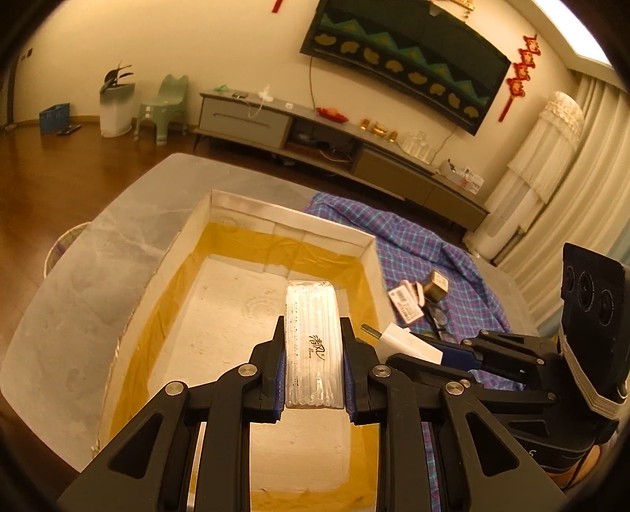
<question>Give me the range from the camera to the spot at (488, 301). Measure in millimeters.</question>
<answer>About 503 mm.</answer>
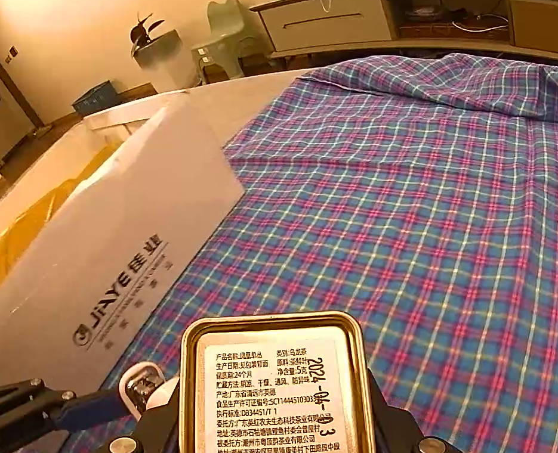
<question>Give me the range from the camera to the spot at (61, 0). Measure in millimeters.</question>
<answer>About 2391 mm.</answer>
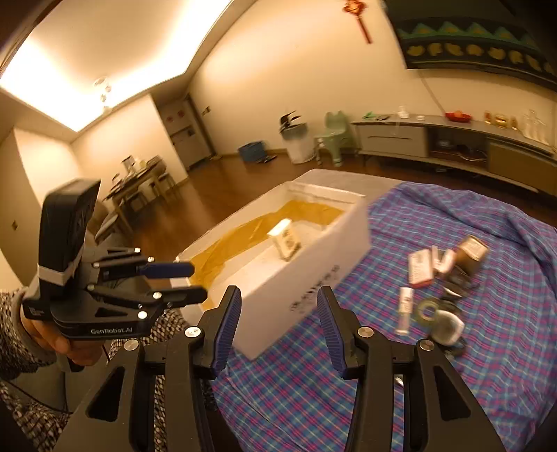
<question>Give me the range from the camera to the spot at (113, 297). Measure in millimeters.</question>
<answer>About 123 mm.</answer>
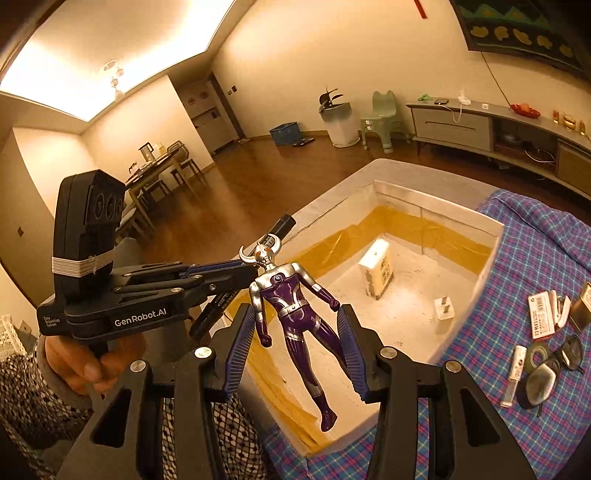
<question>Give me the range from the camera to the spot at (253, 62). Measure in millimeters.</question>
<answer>About 2614 mm.</answer>
